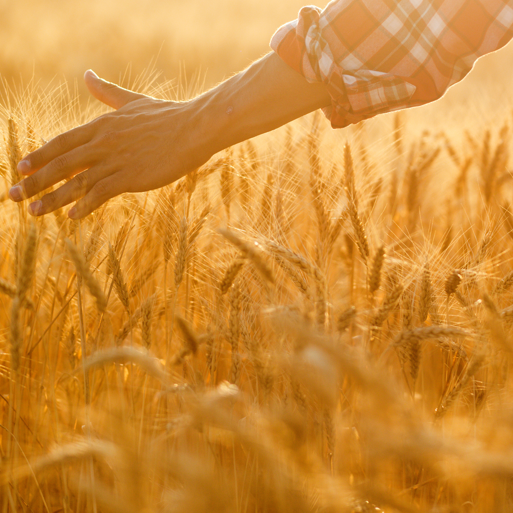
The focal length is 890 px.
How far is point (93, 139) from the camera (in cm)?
89.6
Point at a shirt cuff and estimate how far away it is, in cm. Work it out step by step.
Pixel: (308, 66)
Edges: (289, 22), (350, 124)
Size in the image = sqrt((350 - 289)^2 + (124 - 22)^2) = 119 px
Actual size: about 11.5 cm
Depth = focal length * actual size / size in the image = 890 * 11.5 / 119 = 86.0 cm
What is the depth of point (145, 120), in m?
0.895
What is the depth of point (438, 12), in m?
0.785
